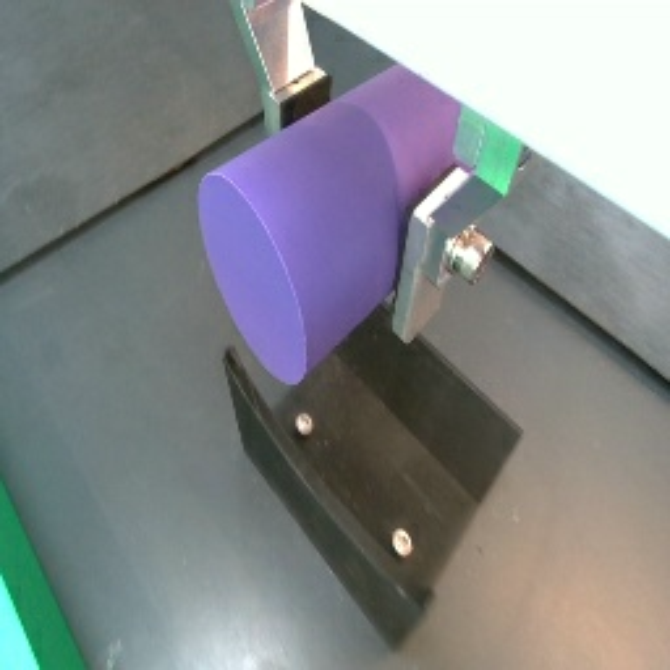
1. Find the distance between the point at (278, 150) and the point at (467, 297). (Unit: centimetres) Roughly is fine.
approx 23 cm
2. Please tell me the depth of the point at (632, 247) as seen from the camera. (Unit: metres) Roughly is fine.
Roughly 0.29 m from the viewpoint.
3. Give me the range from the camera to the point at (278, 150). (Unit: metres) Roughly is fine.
The camera is 0.12 m from the point at (278, 150).
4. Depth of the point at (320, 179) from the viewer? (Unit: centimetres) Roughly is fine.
About 12 cm.
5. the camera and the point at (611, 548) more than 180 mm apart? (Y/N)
Y.
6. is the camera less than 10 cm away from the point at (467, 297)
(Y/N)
N.
